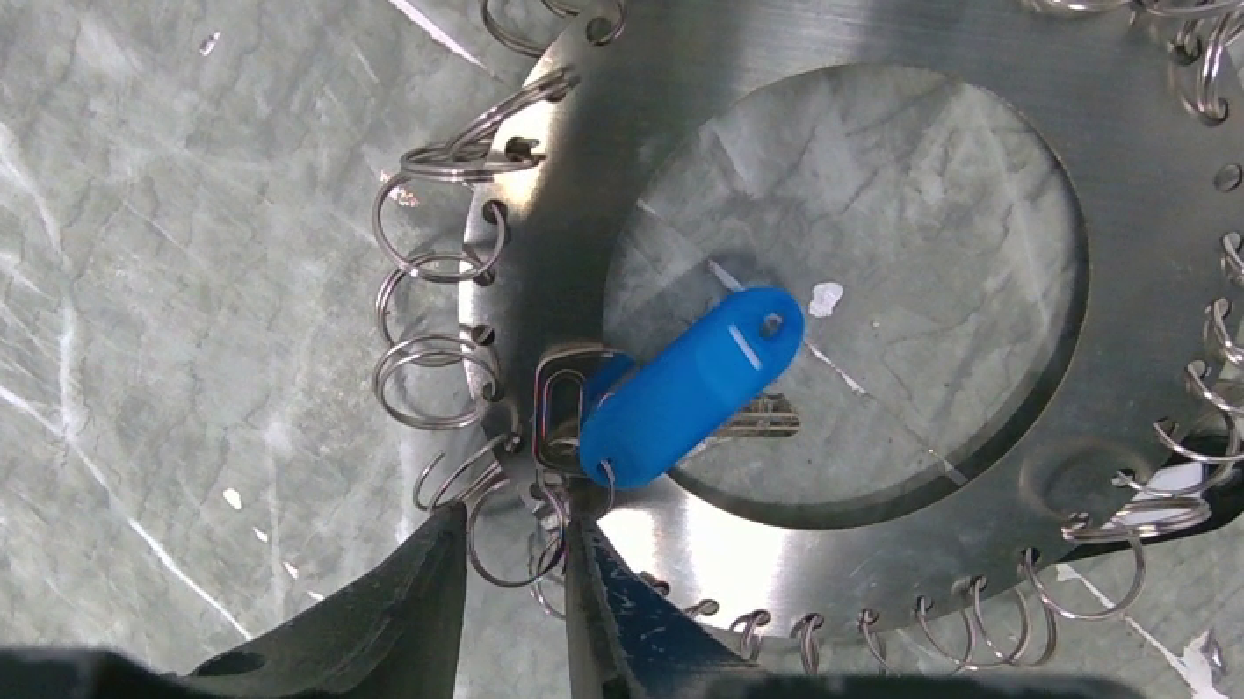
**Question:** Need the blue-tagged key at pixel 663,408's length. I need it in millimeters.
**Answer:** 47 millimeters

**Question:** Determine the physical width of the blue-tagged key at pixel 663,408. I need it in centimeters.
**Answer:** 1.8 centimeters

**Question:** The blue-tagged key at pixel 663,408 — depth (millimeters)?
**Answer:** 137 millimeters

